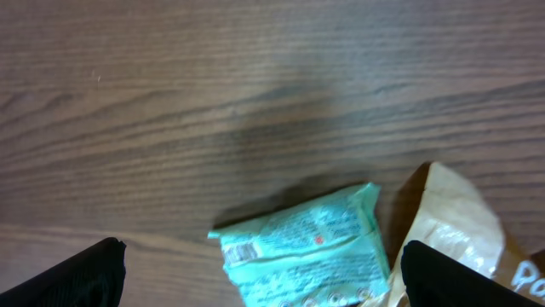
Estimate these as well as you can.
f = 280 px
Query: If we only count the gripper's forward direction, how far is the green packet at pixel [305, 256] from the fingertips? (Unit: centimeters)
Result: 7.0 cm in the pointing direction.
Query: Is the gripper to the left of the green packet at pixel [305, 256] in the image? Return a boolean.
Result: true
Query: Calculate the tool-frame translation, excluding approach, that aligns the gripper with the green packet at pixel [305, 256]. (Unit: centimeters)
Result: Shift 2.4 cm right and 7.2 cm down.
